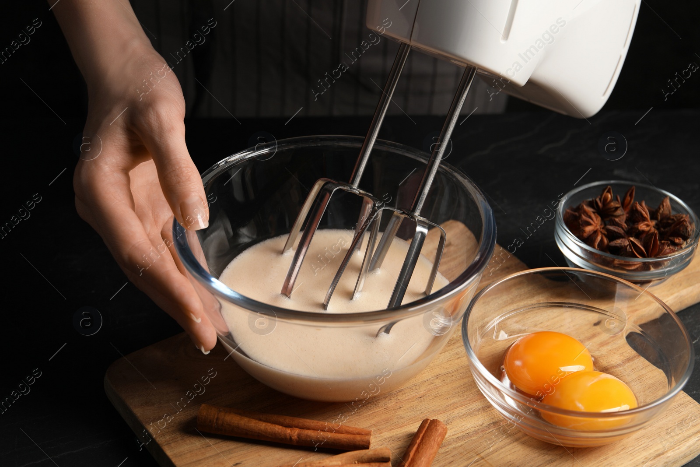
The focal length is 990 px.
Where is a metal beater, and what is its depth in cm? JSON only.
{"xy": [378, 204], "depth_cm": 61.6}
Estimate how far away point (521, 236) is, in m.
0.762
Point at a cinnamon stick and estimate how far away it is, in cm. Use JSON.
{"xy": [278, 429], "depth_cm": 55.0}
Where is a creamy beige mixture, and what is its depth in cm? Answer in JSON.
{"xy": [323, 344], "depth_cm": 54.3}
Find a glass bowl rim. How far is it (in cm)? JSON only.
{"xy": [343, 316], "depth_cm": 50.1}
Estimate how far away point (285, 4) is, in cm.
89.0
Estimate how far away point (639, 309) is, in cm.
61.9
